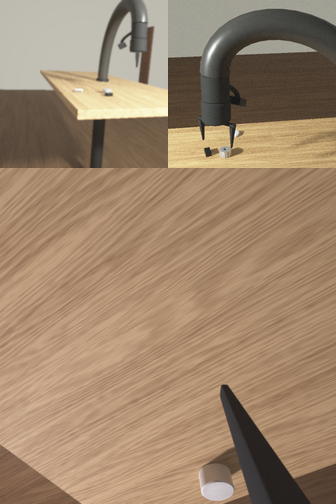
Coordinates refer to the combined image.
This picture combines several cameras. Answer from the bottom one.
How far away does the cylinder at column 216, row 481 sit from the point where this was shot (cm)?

It's 30.8cm away.

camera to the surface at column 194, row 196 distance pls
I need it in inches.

Roughly 7.6in from the viewpoint.

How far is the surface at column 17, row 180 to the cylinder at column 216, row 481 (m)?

~0.334m

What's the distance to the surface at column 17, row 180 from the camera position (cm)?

About 18.1cm.

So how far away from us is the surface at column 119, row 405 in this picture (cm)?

28.2cm from the camera.

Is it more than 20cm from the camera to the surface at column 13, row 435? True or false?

True.

